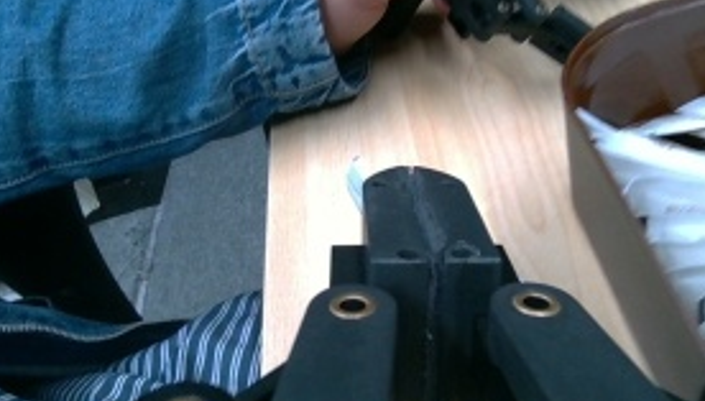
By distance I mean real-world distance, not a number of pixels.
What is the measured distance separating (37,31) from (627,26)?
0.928ft

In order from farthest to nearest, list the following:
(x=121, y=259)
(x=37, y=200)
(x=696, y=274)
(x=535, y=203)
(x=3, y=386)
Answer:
(x=121, y=259), (x=37, y=200), (x=3, y=386), (x=535, y=203), (x=696, y=274)

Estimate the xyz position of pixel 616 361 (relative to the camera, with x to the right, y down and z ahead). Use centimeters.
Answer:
(3.0, 1.8, 6.3)

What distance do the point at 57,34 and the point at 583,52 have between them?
0.26 meters

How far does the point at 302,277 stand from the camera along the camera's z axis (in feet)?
0.84

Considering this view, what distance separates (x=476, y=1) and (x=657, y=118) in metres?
0.09

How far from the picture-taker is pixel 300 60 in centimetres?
29.1

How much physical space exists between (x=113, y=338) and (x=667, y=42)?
339mm

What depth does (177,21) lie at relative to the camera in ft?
0.95

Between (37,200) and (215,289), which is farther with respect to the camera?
(215,289)

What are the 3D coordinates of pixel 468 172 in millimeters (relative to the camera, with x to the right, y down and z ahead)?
(55, -14, 263)

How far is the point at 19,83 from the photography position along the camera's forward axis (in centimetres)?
29.0

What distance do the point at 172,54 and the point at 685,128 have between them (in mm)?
243

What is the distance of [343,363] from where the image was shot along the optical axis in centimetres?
6.3

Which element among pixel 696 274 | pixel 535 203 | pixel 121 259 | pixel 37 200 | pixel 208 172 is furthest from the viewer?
pixel 208 172

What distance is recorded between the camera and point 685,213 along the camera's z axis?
157mm

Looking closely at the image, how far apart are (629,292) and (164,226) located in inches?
48.06

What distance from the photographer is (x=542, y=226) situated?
23.2 centimetres

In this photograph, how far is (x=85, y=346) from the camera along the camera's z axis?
0.34 meters

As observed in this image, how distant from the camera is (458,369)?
0.09m

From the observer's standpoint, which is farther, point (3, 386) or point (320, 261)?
point (3, 386)

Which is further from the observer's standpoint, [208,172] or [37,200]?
[208,172]

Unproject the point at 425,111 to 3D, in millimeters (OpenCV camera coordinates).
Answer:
(40, -49, 299)
